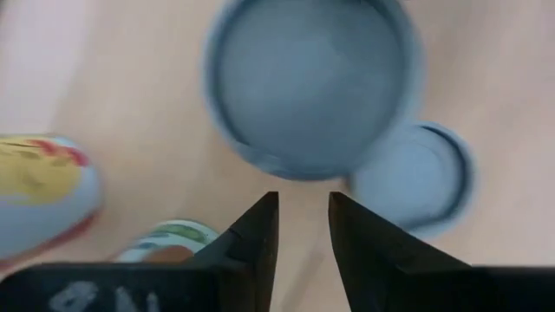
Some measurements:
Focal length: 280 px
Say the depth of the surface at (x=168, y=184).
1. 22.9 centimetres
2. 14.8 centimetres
2
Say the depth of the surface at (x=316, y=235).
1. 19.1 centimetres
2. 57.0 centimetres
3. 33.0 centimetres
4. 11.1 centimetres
1
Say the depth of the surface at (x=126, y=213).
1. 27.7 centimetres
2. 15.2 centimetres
2
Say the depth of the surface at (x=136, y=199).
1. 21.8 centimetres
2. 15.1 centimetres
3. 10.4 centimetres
2
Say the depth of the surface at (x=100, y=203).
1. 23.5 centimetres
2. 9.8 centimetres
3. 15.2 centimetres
3
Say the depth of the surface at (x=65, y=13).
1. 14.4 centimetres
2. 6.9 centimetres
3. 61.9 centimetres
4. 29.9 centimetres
1
